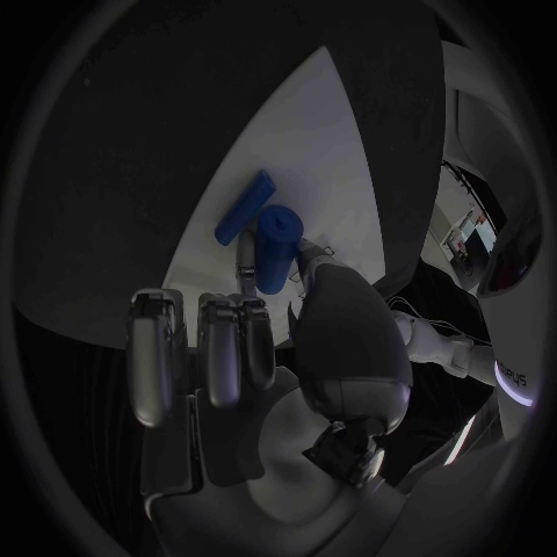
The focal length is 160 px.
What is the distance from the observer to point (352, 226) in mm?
162

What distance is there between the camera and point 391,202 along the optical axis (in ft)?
0.489

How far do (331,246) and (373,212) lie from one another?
2.39 inches

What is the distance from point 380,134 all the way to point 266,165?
95 mm

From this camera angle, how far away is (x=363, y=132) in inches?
3.37

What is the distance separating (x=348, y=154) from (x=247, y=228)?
9.3 cm

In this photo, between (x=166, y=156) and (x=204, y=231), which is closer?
(x=166, y=156)

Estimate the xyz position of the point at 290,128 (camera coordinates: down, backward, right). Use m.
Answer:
(-0.072, -0.077, 0.010)

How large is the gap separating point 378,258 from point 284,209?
0.742ft

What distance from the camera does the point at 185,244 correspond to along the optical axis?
117mm

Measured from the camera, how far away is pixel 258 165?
0.297 ft

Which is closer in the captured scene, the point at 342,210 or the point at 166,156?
the point at 166,156

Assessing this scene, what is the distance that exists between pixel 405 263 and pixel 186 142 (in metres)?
0.491

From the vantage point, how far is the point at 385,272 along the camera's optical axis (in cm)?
31.8

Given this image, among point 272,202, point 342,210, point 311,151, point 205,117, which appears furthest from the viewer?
point 342,210

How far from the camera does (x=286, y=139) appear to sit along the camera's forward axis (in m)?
0.082

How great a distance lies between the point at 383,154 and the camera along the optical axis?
0.334 ft

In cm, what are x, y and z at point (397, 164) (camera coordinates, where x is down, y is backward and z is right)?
(-9.1, -11.1, 12.2)

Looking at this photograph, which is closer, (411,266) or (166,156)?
(166,156)

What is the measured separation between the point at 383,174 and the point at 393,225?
0.331 feet

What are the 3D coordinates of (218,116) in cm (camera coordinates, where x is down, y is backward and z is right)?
(-7.0, -6.4, -3.0)

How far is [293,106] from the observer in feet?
0.224

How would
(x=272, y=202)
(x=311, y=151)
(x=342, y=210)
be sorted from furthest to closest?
1. (x=342, y=210)
2. (x=272, y=202)
3. (x=311, y=151)
